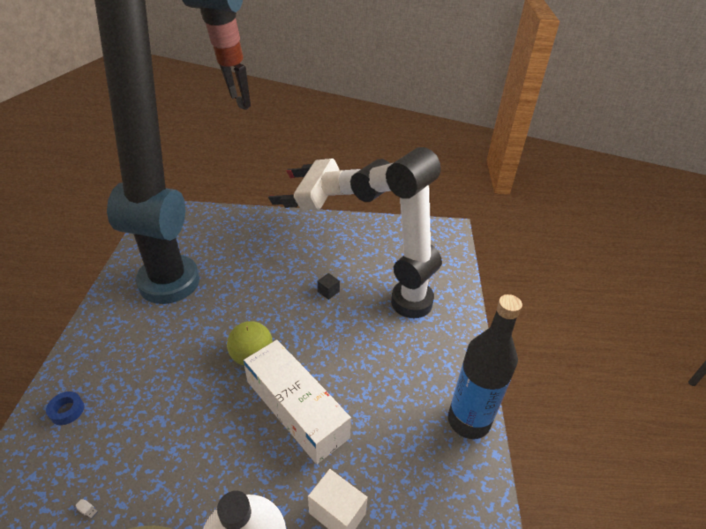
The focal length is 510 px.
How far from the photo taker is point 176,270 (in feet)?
3.469

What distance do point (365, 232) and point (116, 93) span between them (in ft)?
2.085

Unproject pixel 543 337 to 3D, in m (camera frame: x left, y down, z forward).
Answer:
(-0.800, 0.306, 2.126)

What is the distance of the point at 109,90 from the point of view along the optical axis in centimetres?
84.2

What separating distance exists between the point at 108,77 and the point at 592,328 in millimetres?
2045

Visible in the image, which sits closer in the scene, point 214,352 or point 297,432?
point 297,432

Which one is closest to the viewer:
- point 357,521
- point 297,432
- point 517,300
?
point 517,300

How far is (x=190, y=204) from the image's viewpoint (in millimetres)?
1328

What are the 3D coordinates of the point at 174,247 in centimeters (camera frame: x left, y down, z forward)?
(36.4, -3.5, 102.9)

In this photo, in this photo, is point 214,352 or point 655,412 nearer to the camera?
point 214,352

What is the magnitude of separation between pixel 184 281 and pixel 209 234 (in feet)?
0.663

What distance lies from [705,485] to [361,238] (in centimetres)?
146.6

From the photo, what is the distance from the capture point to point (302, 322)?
1.043 m

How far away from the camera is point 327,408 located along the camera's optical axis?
2.691ft

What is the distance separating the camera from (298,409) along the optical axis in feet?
2.682

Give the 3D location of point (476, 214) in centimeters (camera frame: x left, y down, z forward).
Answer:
(-67.4, -27.1, 274.6)

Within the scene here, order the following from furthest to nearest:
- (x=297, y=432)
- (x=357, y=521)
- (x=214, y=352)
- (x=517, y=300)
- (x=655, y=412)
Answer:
(x=655, y=412) > (x=214, y=352) > (x=297, y=432) > (x=357, y=521) > (x=517, y=300)

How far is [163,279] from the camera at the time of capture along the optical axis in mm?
1053

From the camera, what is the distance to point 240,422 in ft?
2.861

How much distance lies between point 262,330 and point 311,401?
177 millimetres

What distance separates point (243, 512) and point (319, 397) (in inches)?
14.67

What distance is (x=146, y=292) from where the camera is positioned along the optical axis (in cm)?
104.9

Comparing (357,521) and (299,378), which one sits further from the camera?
(299,378)
